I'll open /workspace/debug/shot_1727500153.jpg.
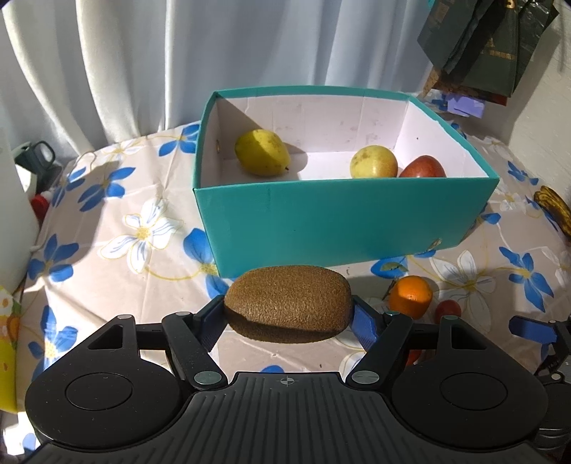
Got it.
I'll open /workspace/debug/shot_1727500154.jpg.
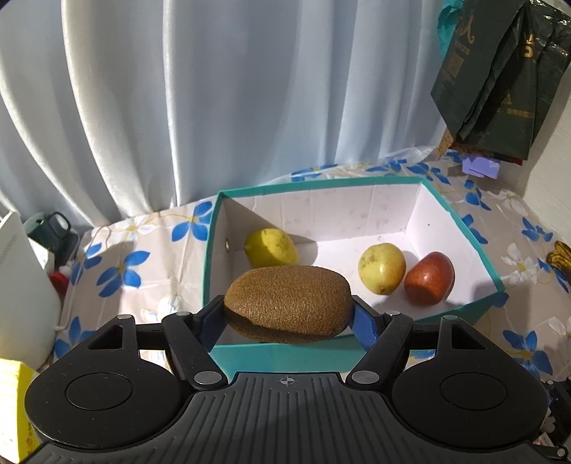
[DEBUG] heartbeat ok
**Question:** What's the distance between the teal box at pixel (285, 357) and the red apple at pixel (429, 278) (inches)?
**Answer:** 7.6

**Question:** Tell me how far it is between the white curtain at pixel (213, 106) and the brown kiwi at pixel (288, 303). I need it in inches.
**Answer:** 15.2

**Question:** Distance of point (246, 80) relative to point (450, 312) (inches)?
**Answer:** 17.1

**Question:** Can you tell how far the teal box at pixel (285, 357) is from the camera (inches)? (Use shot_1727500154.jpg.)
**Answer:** 7.8

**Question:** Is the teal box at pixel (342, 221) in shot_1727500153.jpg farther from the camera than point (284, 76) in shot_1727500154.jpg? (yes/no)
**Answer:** no

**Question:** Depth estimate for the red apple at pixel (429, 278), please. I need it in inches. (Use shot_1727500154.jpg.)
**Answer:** 11.0

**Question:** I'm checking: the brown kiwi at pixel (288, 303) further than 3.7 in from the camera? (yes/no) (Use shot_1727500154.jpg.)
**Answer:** yes

